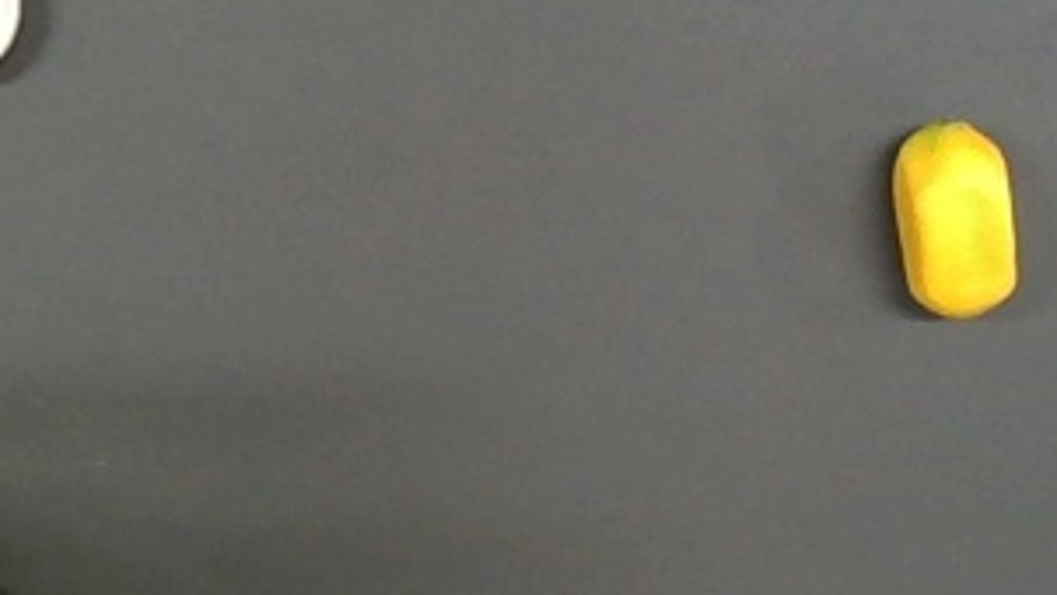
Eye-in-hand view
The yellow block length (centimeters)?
8cm
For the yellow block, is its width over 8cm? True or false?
false
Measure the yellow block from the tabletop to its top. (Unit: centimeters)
5cm
